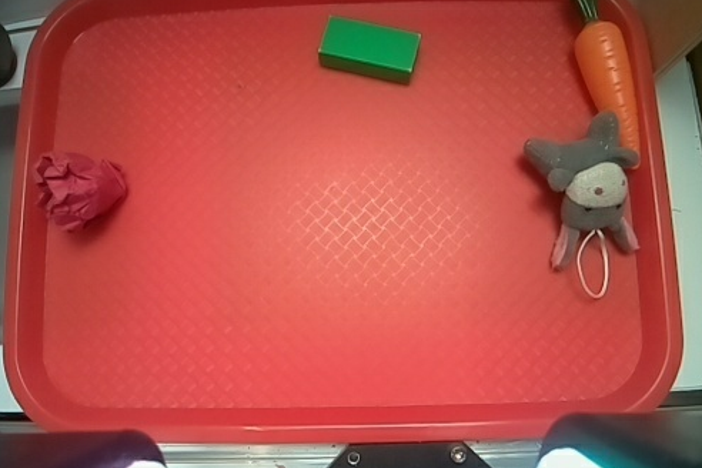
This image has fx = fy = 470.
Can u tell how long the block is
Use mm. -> 63 mm.
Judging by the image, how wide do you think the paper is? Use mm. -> 52 mm.
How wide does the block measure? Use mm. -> 34 mm.
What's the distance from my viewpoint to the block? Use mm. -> 301 mm.
